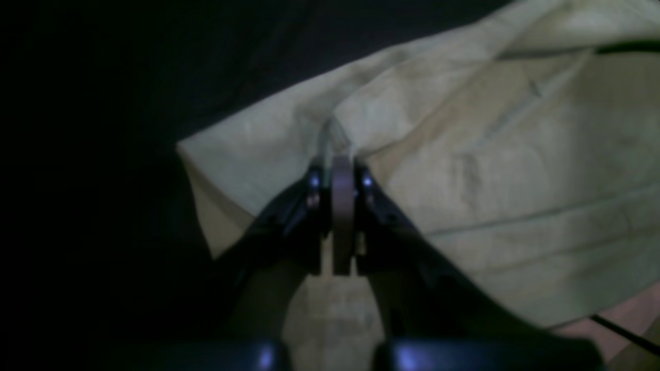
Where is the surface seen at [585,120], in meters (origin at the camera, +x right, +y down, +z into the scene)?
(0.200, -0.055, 0.221)

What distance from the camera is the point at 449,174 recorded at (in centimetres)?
21.5

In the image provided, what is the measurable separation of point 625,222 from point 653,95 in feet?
0.349

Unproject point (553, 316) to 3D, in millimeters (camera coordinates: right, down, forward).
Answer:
(185, 108, 235)

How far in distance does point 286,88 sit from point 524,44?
0.590ft

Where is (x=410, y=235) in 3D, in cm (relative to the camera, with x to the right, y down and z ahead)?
(2.0, 1.3, 7.4)

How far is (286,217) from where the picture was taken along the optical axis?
0.267 ft

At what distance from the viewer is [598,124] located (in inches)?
8.75

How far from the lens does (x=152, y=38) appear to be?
0.608ft

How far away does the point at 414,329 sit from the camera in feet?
0.219

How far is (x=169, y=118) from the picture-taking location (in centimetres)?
19.1

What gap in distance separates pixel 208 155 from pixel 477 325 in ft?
0.632

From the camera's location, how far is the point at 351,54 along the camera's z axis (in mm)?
198

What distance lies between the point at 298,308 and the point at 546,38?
27.7cm

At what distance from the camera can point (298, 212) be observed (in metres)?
0.086

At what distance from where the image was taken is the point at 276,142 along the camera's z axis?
202 mm

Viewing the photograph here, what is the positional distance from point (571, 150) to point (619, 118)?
0.049 metres

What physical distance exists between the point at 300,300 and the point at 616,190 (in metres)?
0.270
